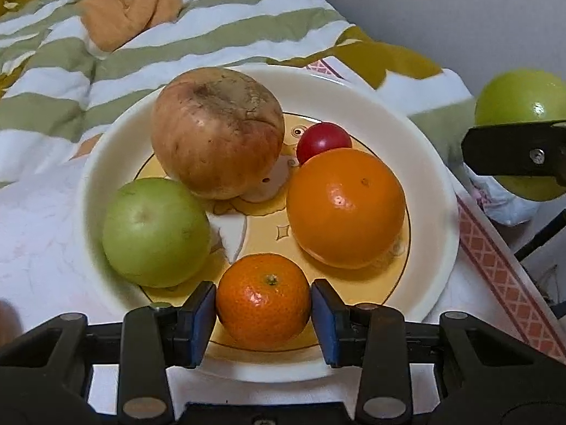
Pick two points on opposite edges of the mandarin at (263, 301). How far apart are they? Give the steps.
Real size: about 3.6 cm
Edge pixels: (263, 253), (263, 351)
Size in pixels = 351 - 253 = 98 px
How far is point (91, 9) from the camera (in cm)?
66.2
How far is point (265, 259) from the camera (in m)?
0.148
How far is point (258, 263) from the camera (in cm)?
14.6
